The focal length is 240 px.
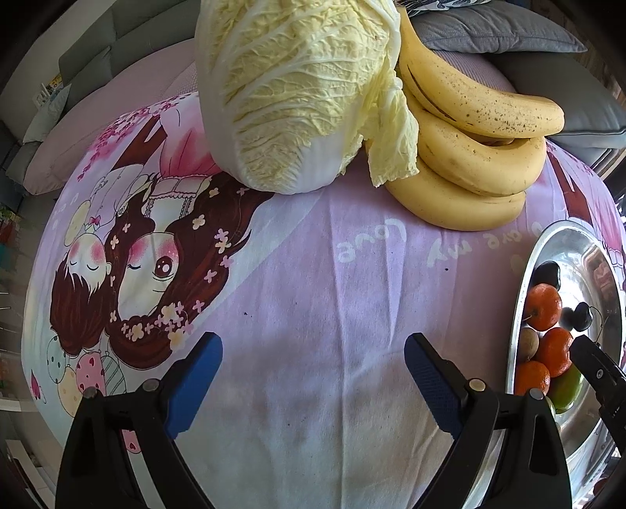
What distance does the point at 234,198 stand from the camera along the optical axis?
23.9 centimetres

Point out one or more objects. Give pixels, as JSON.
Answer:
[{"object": "bowl", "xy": [586, 242]}]

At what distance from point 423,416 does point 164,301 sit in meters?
0.268

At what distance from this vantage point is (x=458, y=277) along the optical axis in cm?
19.6

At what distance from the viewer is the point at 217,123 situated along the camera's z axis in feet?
0.464

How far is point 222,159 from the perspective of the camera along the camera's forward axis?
181 millimetres

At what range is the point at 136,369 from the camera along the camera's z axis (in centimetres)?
18.9

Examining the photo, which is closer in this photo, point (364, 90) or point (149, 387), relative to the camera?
point (149, 387)

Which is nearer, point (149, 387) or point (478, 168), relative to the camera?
point (149, 387)

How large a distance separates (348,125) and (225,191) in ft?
0.534

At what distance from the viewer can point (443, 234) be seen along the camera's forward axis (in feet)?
0.692

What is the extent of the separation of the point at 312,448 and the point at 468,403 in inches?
6.02

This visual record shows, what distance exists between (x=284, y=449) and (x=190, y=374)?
0.140m

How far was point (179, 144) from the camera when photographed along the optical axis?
11.07 inches

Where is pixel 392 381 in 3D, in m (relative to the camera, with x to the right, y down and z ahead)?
(0.065, 0.093, 0.174)

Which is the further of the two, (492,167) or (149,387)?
(492,167)

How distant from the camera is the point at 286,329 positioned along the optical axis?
195 mm

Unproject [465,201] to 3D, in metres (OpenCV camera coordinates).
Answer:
(0.146, -0.064, 0.190)
